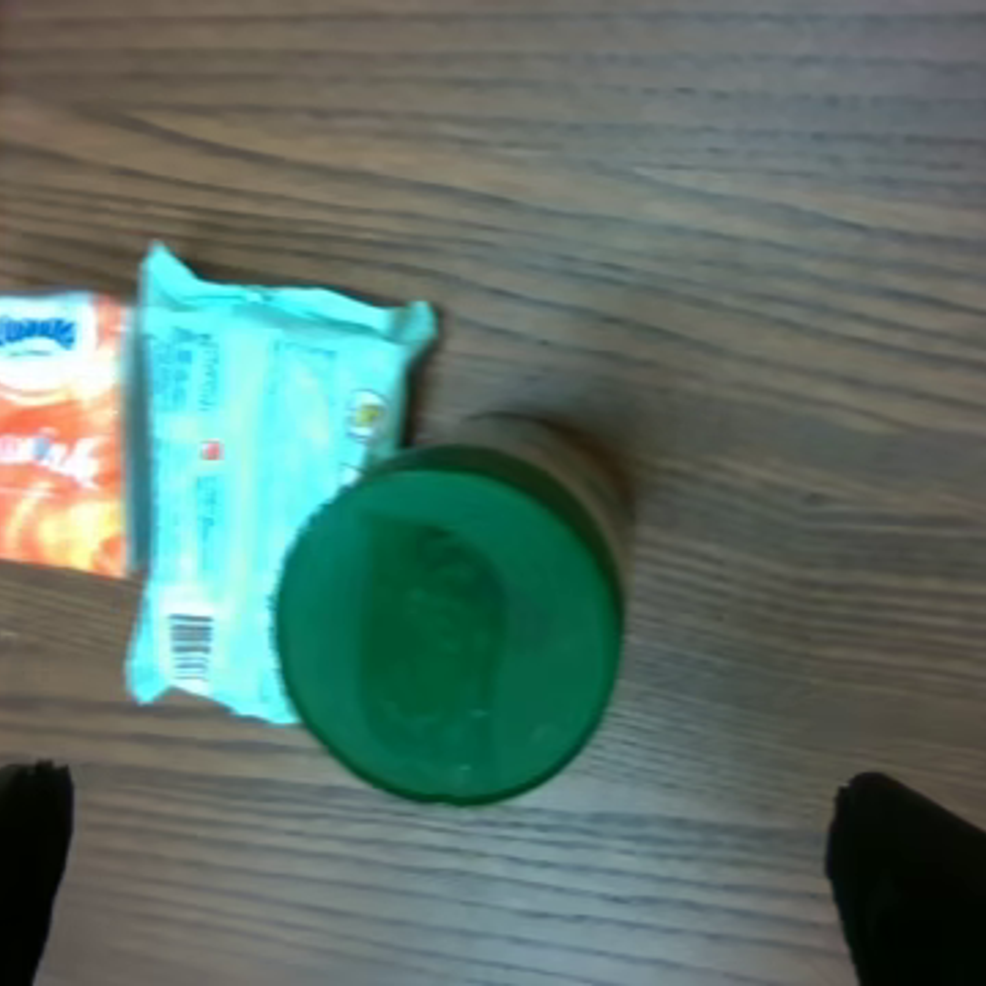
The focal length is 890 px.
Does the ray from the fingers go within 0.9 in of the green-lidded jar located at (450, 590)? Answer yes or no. yes
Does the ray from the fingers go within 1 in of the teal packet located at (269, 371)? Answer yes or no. no
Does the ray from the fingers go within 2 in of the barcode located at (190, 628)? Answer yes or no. no
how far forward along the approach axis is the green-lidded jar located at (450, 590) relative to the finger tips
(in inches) 2.6 in
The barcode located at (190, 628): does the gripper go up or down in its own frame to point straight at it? down
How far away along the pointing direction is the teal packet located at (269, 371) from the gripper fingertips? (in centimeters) 13.8 cm
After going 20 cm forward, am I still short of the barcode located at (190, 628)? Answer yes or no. no
